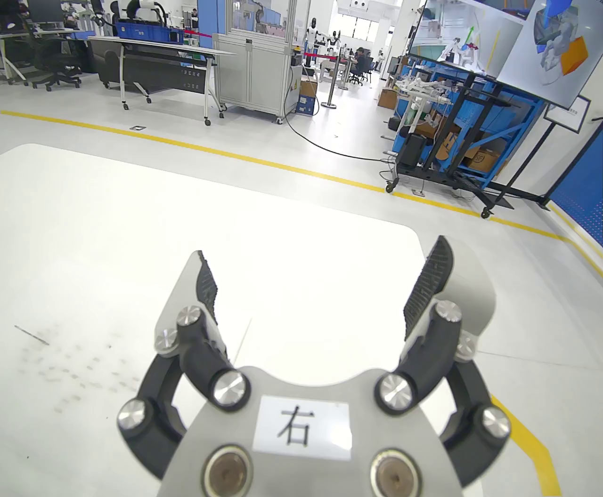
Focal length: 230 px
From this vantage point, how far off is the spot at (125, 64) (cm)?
247.4 centimetres
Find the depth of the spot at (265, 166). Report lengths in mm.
2114 millimetres
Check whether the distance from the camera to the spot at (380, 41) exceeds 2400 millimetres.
Yep
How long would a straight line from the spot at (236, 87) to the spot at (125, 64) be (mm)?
1342 millimetres
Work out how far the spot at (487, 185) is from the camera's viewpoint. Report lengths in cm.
259.9 centimetres
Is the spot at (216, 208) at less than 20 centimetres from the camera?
Nope
